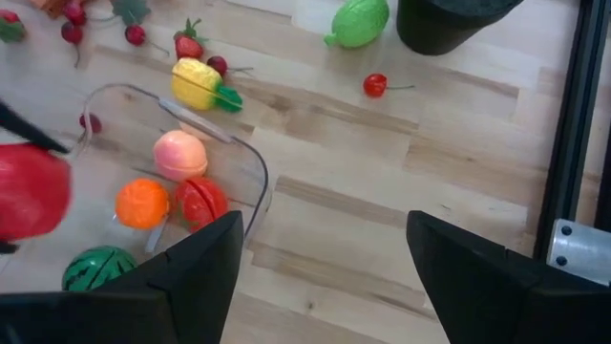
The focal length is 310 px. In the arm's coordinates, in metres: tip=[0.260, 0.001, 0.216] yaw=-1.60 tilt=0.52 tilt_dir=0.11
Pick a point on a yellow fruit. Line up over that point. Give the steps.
Yellow fruit: pixel (196, 82)
Where the gripper would land: (329, 220)
Error right in the picture ≈ -0.138 m
Error up in the picture ≈ 0.140 m
Picture right, in the arm's axes = (cos(yaw), sin(yaw)) = (cos(-1.60), sin(-1.60)) = (-0.029, -1.000)
Picture up, in the arm's axes = (-sin(yaw), cos(yaw)) = (1.000, -0.029)
Move = error right × picture right + error up × picture up = -0.138 × (-0.029, -1.000) + 0.140 × (1.000, -0.029) = (0.144, 0.134) m
Goal = tip + move = (0.260, 0.001) + (0.144, 0.134) = (0.404, 0.135) m
Distance to move = √(0.144² + 0.134²) = 0.197 m
Lined up before the move (within 0.02 m)? 0.197 ≥ 0.02, so no
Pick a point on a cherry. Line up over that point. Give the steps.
Cherry: pixel (374, 84)
Where the gripper would land: (329, 220)
Error right in the picture ≈ 0.050 m
Error up in the picture ≈ 0.147 m
Picture right, in the arm's axes = (cos(yaw), sin(yaw)) = (cos(-1.60), sin(-1.60)) = (-0.029, -1.000)
Picture up, in the arm's axes = (-sin(yaw), cos(yaw)) = (1.000, -0.029)
Move = error right × picture right + error up × picture up = 0.050 × (-0.029, -1.000) + 0.147 × (1.000, -0.029) = (0.146, -0.054) m
Goal = tip + move = (0.260, 0.001) + (0.146, -0.054) = (0.406, -0.053) m
Distance to move = √(0.146² + (-0.054)²) = 0.156 m
Lined up before the move (within 0.02 m)? 0.156 ≥ 0.02, so no
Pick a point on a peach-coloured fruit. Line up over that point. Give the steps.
Peach-coloured fruit: pixel (179, 155)
Where the gripper would land: (329, 220)
Error right in the picture ≈ -0.147 m
Error up in the picture ≈ 0.062 m
Picture right, in the arm's axes = (cos(yaw), sin(yaw)) = (cos(-1.60), sin(-1.60)) = (-0.029, -1.000)
Picture up, in the arm's axes = (-sin(yaw), cos(yaw)) = (1.000, -0.029)
Move = error right × picture right + error up × picture up = -0.147 × (-0.029, -1.000) + 0.062 × (1.000, -0.029) = (0.066, 0.145) m
Goal = tip + move = (0.260, 0.001) + (0.066, 0.145) = (0.326, 0.146) m
Distance to move = √(0.066² + 0.145²) = 0.159 m
Lined up before the move (within 0.02 m)? 0.159 ≥ 0.02, so no
